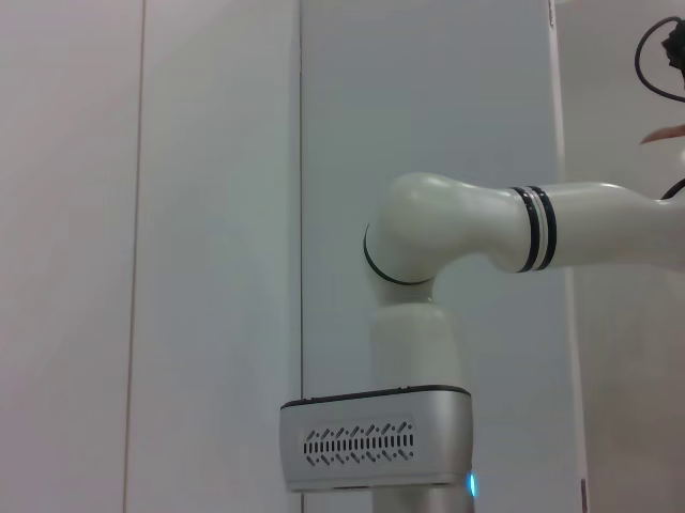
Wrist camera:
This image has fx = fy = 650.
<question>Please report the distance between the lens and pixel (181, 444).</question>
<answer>Around 693 mm.</answer>
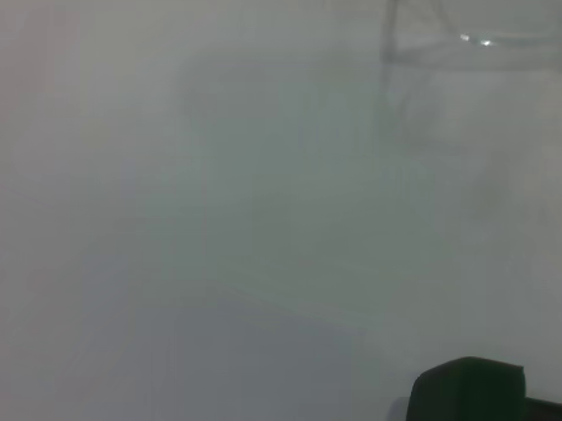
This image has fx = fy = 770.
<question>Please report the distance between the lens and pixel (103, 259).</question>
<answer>Around 321 mm.</answer>
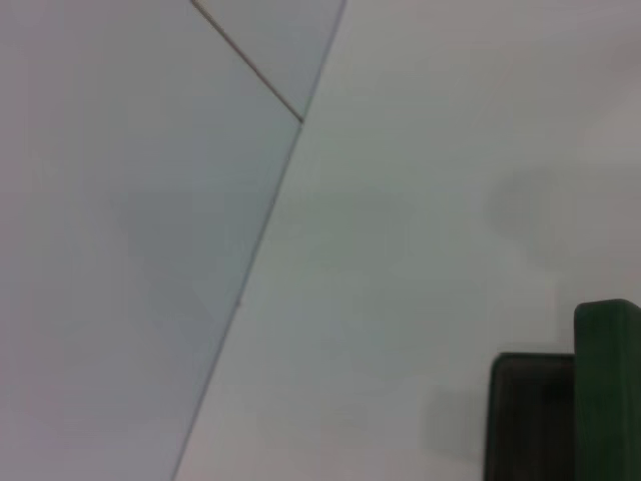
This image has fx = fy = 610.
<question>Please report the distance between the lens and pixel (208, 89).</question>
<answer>Around 364 mm.</answer>
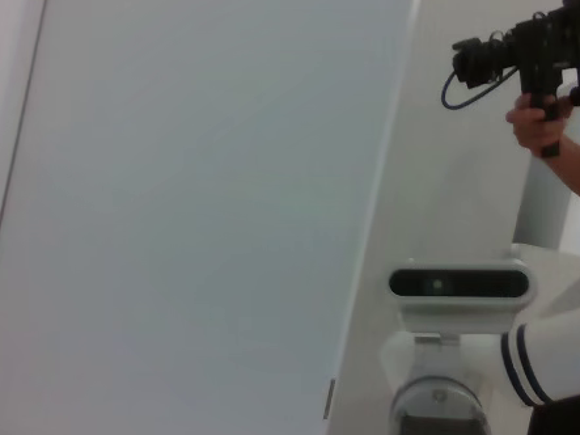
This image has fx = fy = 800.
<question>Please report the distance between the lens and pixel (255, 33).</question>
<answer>Around 814 mm.</answer>
